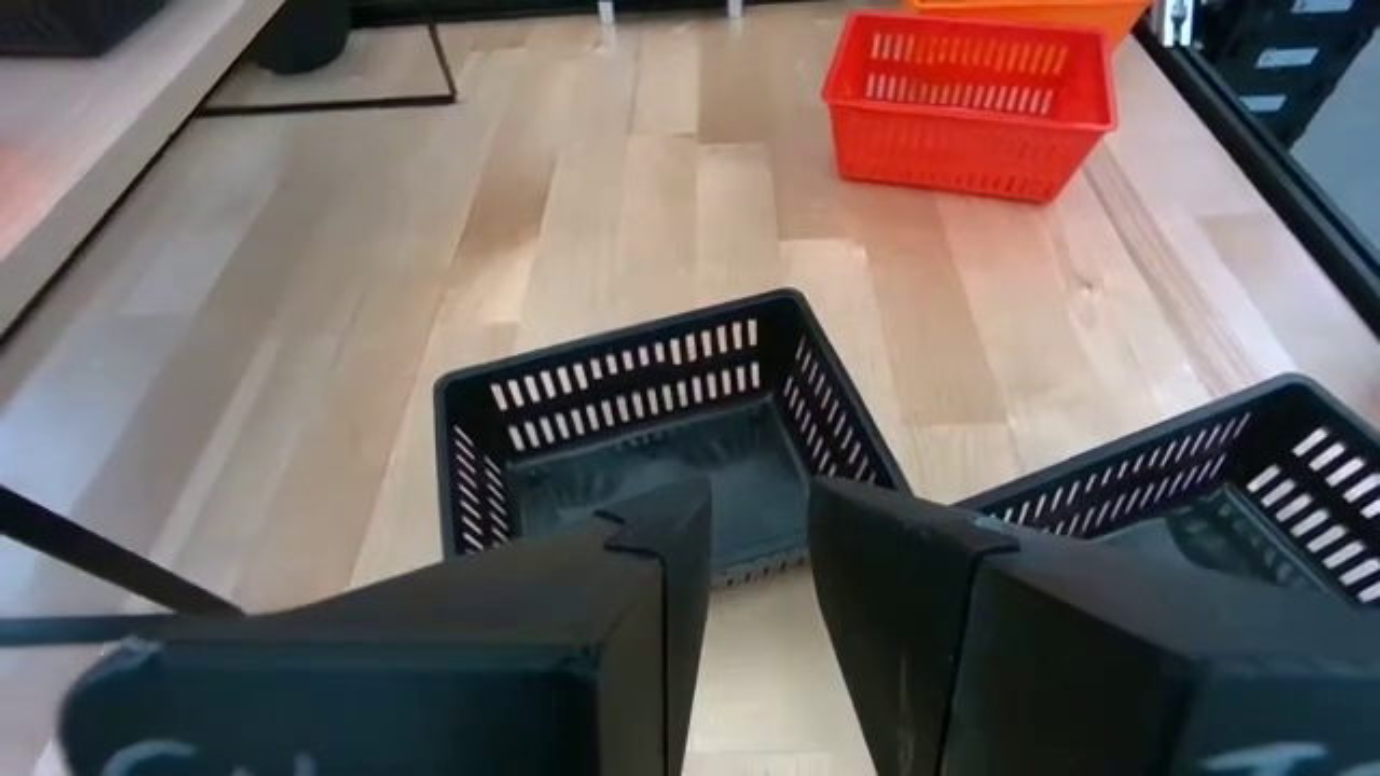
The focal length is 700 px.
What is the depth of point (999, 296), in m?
0.366
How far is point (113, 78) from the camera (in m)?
0.252
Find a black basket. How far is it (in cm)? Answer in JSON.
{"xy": [697, 395], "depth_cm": 31.5}
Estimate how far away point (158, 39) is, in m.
0.270
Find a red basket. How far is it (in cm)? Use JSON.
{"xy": [928, 65], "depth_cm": 44.7}
